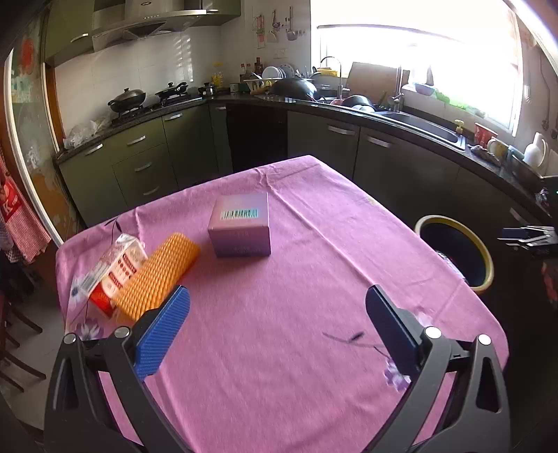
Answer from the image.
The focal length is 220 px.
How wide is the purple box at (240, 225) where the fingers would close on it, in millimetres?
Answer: 76 millimetres.
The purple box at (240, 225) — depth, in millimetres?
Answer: 256 millimetres.
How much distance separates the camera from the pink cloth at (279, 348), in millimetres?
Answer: 194 millimetres.
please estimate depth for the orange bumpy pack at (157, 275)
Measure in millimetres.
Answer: 233 millimetres.
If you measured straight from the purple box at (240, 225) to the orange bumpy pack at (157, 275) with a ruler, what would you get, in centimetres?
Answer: 12.5 centimetres.
